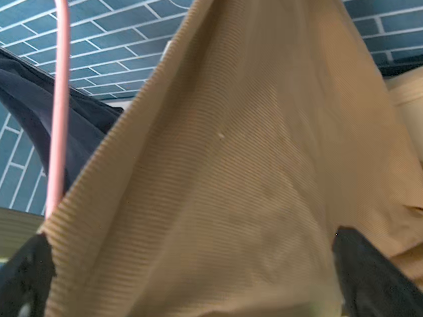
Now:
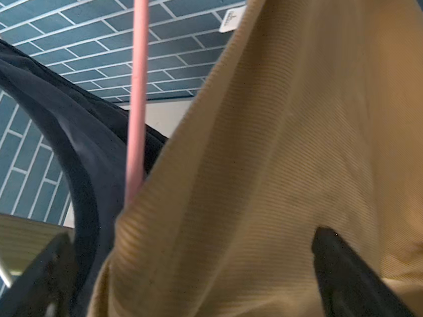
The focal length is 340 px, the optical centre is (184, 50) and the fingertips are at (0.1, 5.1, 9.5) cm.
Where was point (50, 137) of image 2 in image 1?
[33, 137]
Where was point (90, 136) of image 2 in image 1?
[73, 134]
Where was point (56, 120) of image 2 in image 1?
[39, 120]
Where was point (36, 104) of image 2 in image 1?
[21, 105]
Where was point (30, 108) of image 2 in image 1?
[15, 109]
